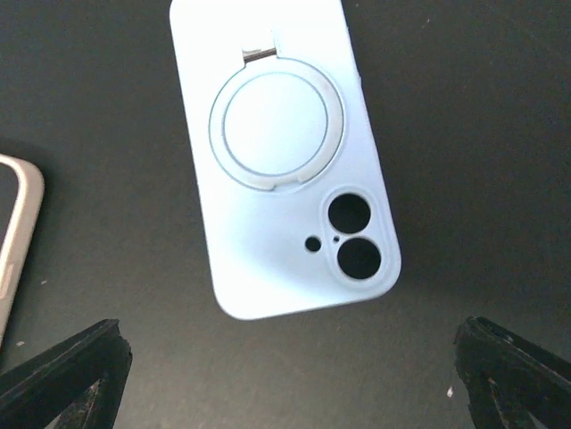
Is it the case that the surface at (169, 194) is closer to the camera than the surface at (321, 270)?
no
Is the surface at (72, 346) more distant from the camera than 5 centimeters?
yes
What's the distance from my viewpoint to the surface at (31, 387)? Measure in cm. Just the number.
6.1
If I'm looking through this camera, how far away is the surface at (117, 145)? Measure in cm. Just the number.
17.2
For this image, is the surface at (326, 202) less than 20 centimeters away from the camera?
yes
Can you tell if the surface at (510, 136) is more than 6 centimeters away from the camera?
yes
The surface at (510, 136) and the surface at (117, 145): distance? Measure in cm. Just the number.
17.8
